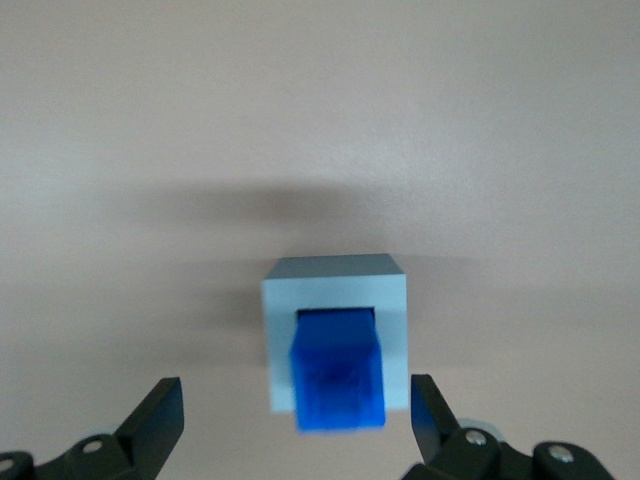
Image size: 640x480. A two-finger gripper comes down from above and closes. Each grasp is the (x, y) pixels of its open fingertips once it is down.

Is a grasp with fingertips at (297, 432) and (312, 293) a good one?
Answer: Yes

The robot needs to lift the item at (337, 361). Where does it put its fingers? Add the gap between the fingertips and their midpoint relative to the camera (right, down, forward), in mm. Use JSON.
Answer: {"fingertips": [[264, 357], [408, 369]], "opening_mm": 83, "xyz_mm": [7, 71, 222]}

